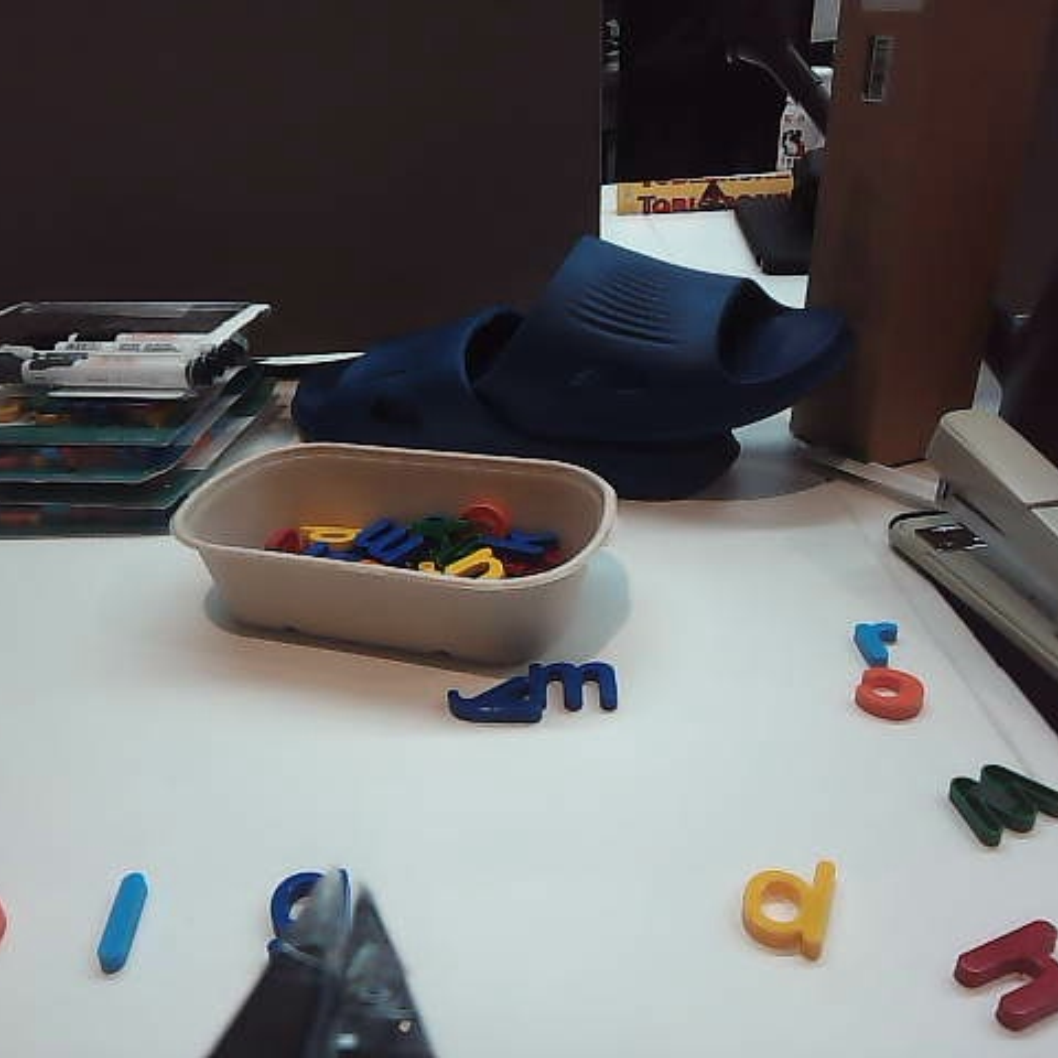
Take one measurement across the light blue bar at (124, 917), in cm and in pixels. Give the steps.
Actual size ≈ 3.2 cm
Edge pixels: (106, 973), (139, 873)
Size in the image = √((139 - 106)² + (973 - 873)²) = 105 px
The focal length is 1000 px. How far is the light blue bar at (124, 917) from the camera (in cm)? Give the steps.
Depth = focal length · actual size / size in the image = 1000 · 3.2 / 105 = 30.5 cm
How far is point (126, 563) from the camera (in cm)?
50.7
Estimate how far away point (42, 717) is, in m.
0.398
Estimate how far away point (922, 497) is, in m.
0.498
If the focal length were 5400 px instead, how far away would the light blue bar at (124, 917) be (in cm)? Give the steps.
Depth = focal length · actual size / size in the image = 5400 · 3.2 / 105 = 164.6 cm
